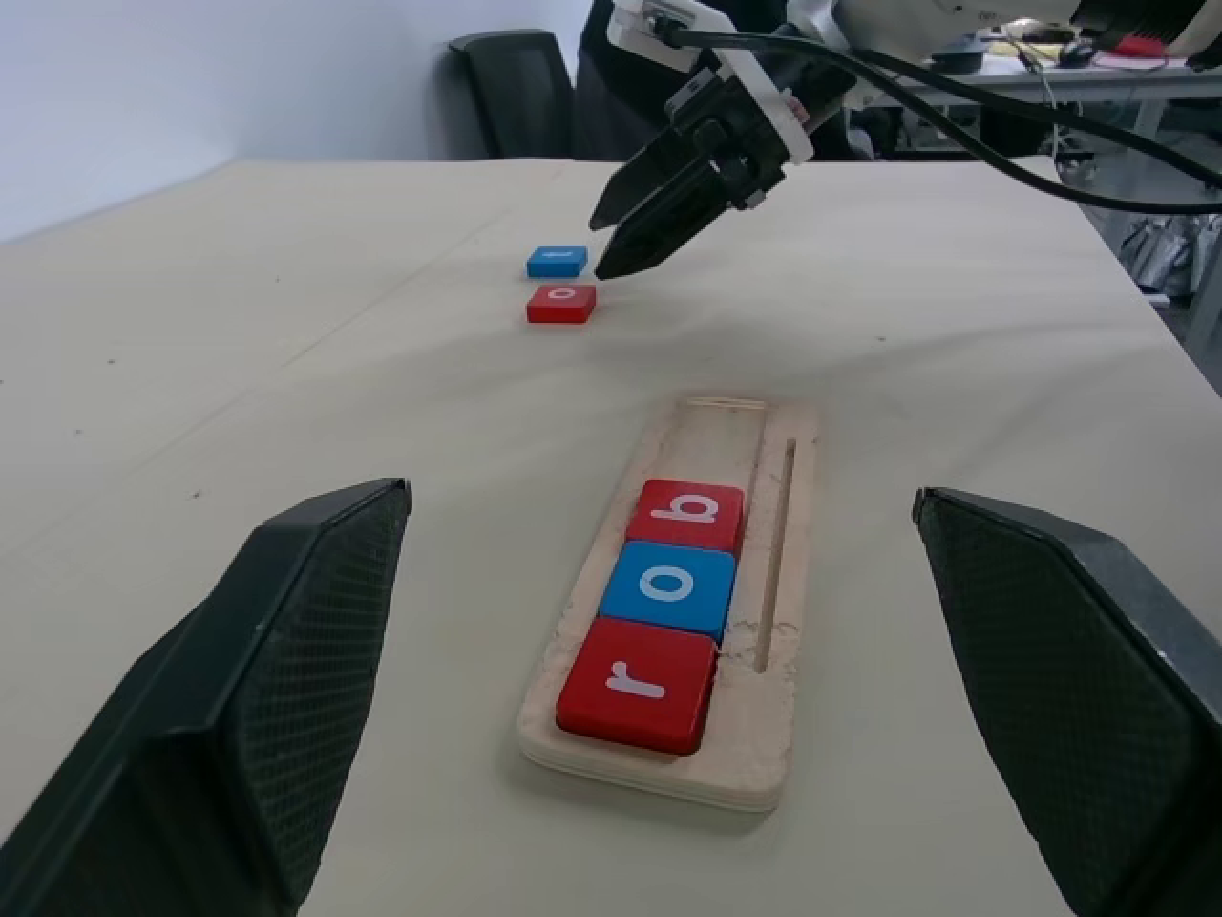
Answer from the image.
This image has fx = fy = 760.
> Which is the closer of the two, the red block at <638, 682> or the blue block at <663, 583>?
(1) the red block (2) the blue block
1
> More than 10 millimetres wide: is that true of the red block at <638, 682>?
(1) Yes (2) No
1
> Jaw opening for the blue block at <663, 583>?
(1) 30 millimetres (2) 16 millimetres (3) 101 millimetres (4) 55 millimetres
1
